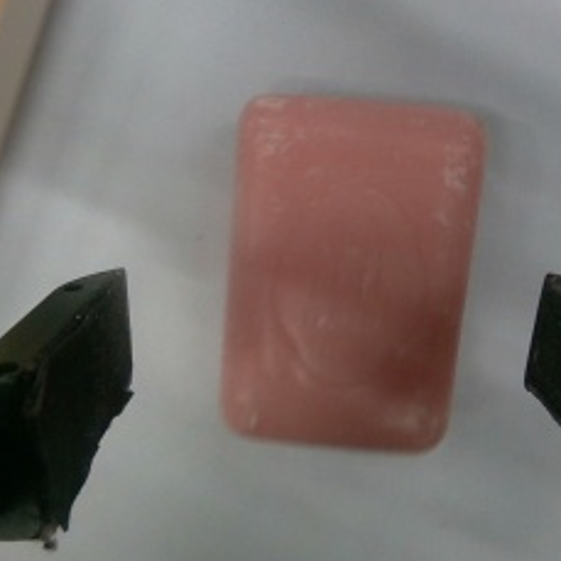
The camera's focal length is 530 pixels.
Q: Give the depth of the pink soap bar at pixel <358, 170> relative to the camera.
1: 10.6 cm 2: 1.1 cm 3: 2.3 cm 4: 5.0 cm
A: 1: 10.6 cm
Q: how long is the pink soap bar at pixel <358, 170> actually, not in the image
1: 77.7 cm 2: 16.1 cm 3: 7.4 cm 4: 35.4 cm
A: 3: 7.4 cm
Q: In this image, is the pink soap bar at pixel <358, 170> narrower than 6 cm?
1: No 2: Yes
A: 2: Yes
